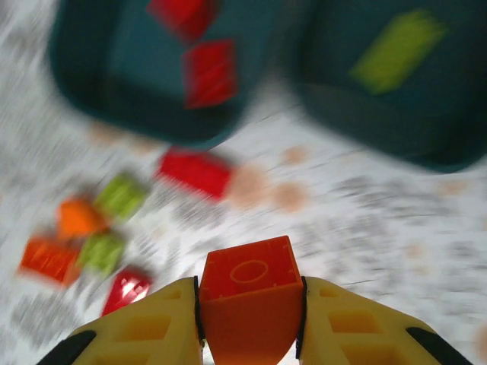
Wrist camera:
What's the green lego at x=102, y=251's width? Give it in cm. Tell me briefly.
Looks like 3.4 centimetres.

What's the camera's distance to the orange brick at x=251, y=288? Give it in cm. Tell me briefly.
Maybe 7.9 centimetres.

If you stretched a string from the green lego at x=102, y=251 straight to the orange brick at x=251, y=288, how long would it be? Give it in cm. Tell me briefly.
Just about 23.2 centimetres.

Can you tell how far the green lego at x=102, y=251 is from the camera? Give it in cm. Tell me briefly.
Around 26.7 centimetres.

